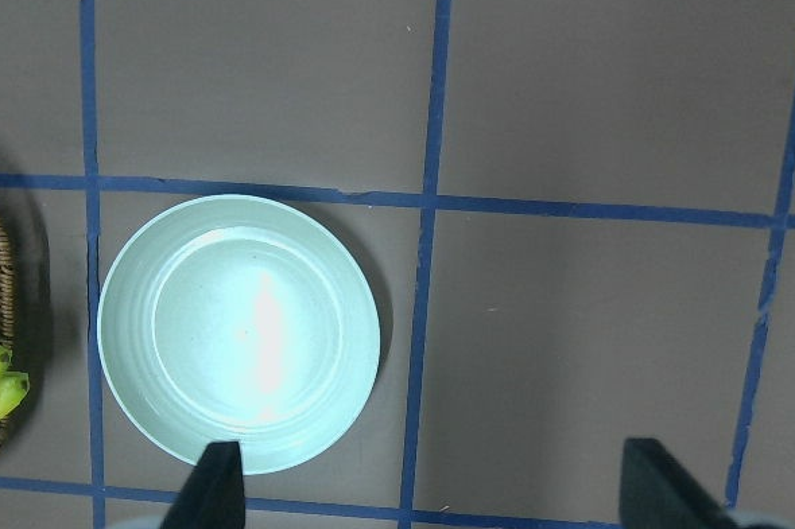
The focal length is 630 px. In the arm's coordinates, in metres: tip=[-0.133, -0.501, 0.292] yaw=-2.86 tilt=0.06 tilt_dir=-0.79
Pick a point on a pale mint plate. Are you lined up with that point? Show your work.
Pale mint plate: at (240, 331)
Going straight down, the gripper lands at: (422, 291)
Gap right in the picture ≈ -0.131 m
Gap up in the picture ≈ -0.028 m
Picture right, in the arm's axes = (cos(yaw), sin(yaw)) = (cos(-2.86), sin(-2.86)) = (-0.961, -0.278)
Picture up, in the arm's axes = (-sin(yaw), cos(yaw)) = (0.278, -0.961)
Move = gap right × picture right + gap up × picture up = -0.131 × (-0.961, -0.278) + (-0.028) × (0.278, -0.961) = (0.118, 0.063) m
Goal = tip + move = (-0.133, -0.501) + (0.118, 0.063) = (-0.015, -0.438) m
Length of the move = √(0.118² + 0.063²) = 0.134 m
Lined up (within 0.02 m)? 0.134 ≥ 0.02, so no
